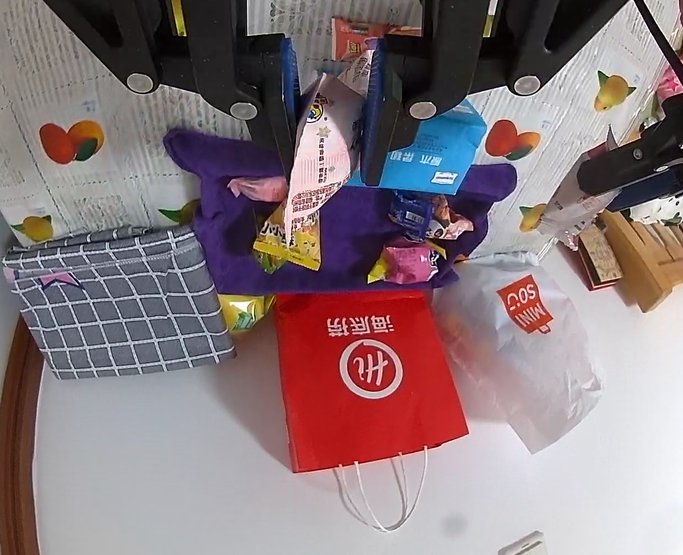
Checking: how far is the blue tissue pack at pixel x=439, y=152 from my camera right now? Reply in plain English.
The depth is 0.280 meters.

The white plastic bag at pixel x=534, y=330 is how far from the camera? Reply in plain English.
Close to 0.456 meters.

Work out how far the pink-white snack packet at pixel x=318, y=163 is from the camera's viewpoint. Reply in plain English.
I'd say 0.094 meters.

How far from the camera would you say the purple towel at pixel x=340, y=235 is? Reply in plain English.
It's 0.439 meters away.

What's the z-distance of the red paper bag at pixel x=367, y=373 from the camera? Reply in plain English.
The camera is 0.427 meters from the red paper bag at pixel x=367, y=373.

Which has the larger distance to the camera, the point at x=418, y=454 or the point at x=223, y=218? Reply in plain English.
the point at x=418, y=454

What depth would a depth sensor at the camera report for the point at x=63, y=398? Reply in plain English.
Its depth is about 0.412 meters.

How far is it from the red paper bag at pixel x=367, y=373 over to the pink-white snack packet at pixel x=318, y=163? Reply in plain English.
It comes to 0.371 meters.

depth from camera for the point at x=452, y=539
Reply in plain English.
Maybe 0.386 meters.

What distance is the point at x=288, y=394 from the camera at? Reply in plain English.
I'd estimate 0.402 meters.

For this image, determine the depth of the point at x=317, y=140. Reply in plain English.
Looks like 0.088 meters.

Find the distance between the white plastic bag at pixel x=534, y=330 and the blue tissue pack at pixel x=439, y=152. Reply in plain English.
I get 0.332 meters.

